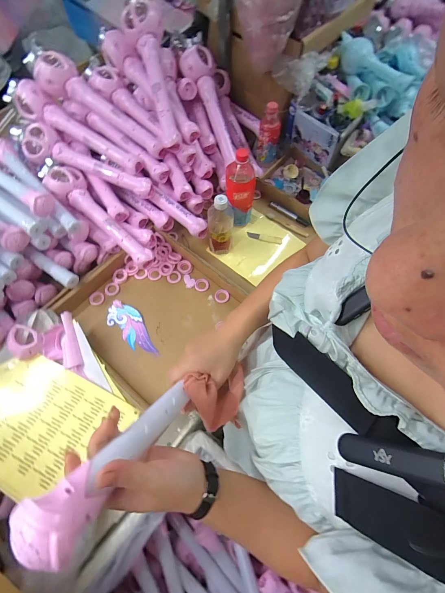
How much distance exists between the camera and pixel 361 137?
78.5cm

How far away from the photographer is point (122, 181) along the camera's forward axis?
2.290 ft

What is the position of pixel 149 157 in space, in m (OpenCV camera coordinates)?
(-0.189, -0.358, 0.717)

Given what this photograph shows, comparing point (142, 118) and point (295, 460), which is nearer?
point (295, 460)

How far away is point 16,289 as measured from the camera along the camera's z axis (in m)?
0.635

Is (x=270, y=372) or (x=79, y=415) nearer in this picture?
(x=270, y=372)

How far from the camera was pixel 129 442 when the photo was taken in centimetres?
27.4

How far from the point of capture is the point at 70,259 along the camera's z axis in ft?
2.254

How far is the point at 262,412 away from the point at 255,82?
87.2cm

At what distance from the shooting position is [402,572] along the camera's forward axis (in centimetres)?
15.3

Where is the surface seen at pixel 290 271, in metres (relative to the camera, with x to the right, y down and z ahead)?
(0.085, -0.031, 0.347)

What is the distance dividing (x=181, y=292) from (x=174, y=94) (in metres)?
0.516

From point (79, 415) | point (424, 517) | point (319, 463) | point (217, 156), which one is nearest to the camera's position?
point (424, 517)

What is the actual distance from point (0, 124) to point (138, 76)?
0.563m

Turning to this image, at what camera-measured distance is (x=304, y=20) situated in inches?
27.61

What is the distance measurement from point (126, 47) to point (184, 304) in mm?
654

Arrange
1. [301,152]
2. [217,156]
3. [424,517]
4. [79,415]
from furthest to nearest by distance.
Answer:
[301,152]
[217,156]
[79,415]
[424,517]

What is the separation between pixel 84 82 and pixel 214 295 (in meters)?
0.608

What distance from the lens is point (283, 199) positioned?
0.862 m

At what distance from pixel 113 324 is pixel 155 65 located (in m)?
0.638

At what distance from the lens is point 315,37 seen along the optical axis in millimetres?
693

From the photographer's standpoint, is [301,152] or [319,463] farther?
[301,152]

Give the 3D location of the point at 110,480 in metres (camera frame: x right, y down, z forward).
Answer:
(-0.091, 0.150, 0.226)
